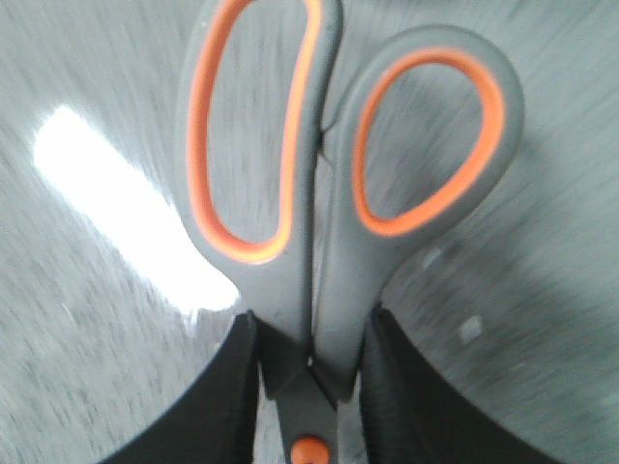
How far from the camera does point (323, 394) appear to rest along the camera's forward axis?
116mm

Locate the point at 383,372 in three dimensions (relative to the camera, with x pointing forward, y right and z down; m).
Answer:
(0.086, 0.013, 0.027)

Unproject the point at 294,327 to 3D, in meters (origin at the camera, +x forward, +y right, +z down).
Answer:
(0.111, -0.004, 0.025)

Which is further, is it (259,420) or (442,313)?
(442,313)

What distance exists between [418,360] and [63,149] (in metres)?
0.16

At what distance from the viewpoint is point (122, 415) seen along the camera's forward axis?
182mm

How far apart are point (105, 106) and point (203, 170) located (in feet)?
0.31

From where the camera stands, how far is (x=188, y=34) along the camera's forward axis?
0.18 metres

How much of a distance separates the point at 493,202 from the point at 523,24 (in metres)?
0.07

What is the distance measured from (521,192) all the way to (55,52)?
18.4 cm

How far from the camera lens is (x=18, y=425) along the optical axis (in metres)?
0.18

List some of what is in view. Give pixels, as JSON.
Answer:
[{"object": "scissors", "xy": [329, 193]}]

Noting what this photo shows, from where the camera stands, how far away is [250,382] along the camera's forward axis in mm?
88

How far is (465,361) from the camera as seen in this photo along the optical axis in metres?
0.18

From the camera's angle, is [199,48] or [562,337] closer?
[199,48]

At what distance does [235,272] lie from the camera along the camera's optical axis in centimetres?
10.9

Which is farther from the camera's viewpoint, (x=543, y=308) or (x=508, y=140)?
(x=543, y=308)

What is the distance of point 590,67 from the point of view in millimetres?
181
